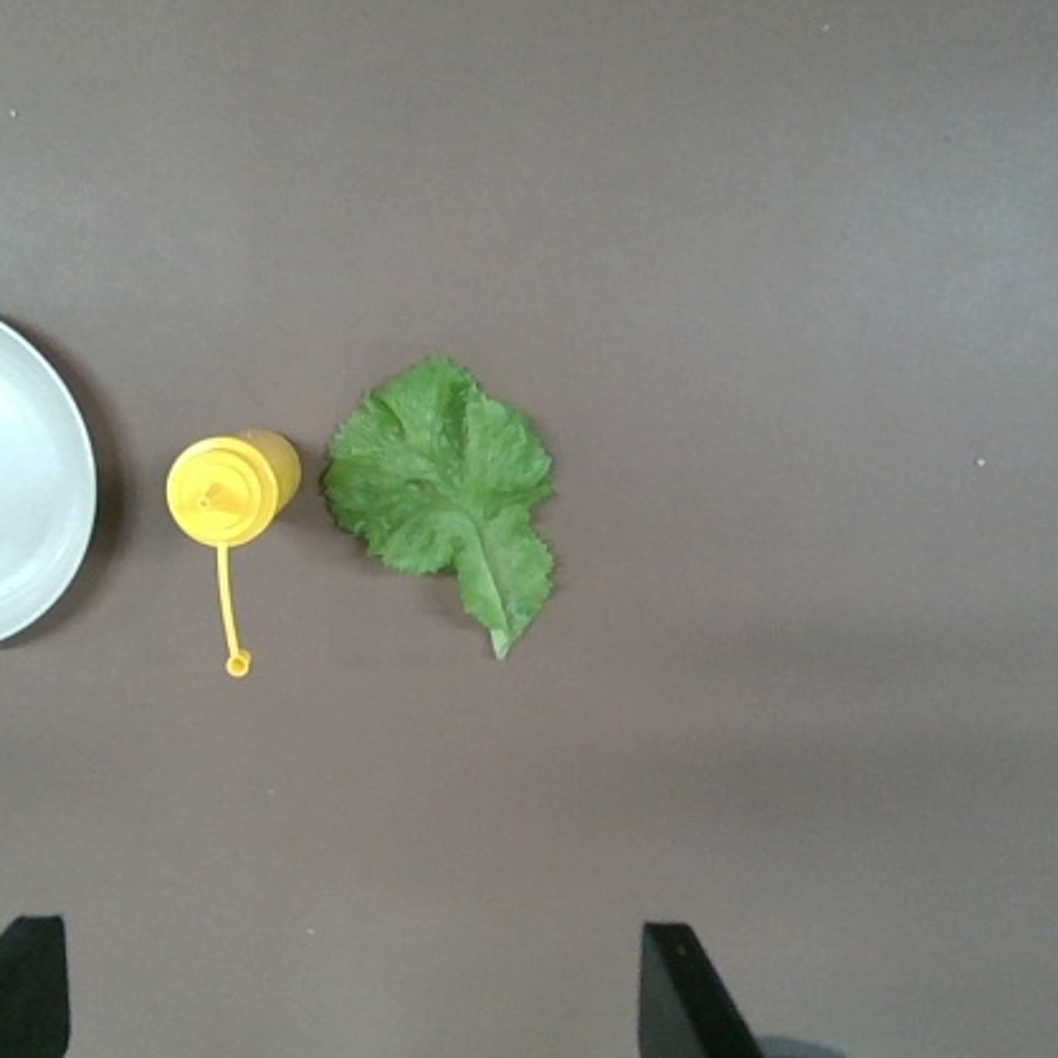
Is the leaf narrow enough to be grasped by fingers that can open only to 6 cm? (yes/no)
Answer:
no
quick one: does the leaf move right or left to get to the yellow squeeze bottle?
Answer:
left
